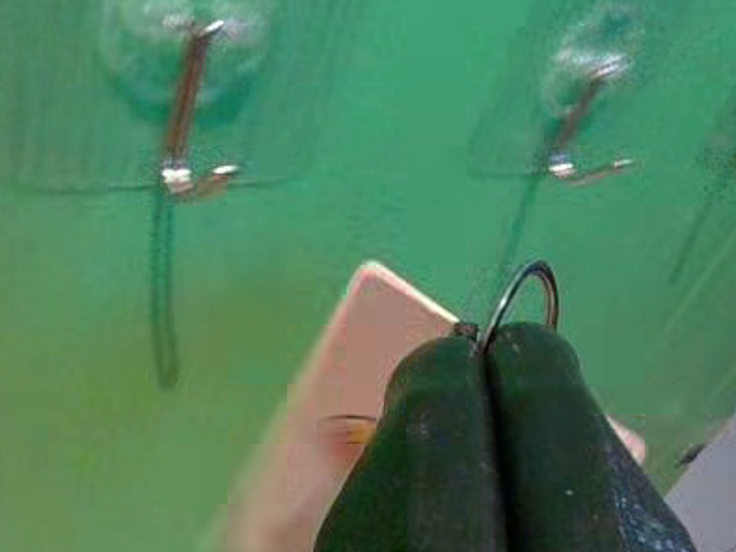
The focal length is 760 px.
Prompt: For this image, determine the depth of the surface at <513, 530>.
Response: About 2.5in.

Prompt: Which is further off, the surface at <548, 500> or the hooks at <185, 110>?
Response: The hooks at <185, 110>.

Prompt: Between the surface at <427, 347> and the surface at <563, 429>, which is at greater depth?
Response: The surface at <427, 347>.

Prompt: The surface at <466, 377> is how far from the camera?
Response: About 3.1in.

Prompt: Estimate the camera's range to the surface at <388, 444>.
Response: About 2.8in.

